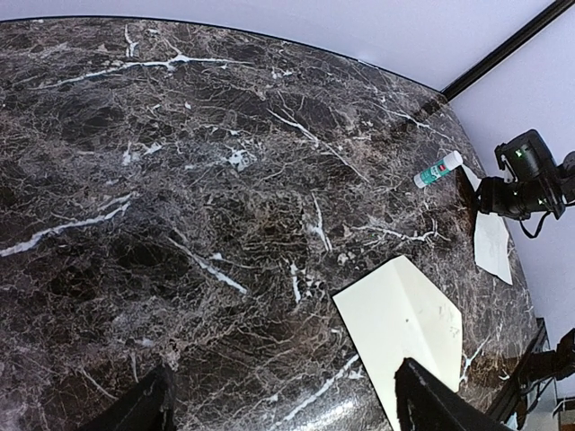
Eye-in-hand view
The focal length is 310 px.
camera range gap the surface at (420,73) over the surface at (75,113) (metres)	0.442
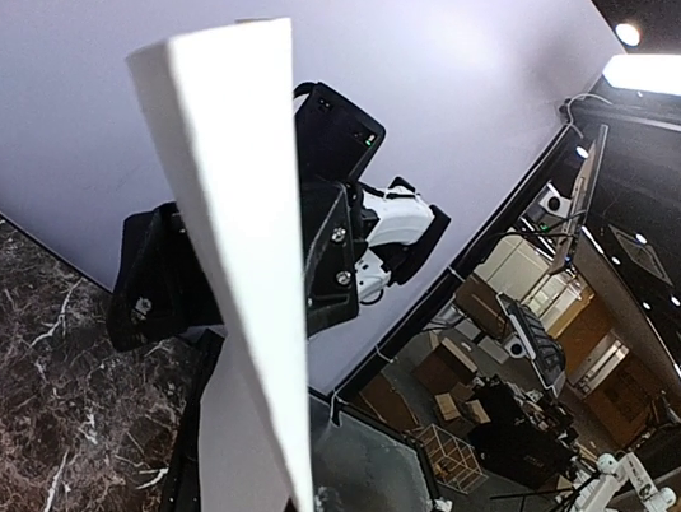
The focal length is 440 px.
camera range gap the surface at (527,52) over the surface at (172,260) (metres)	0.422
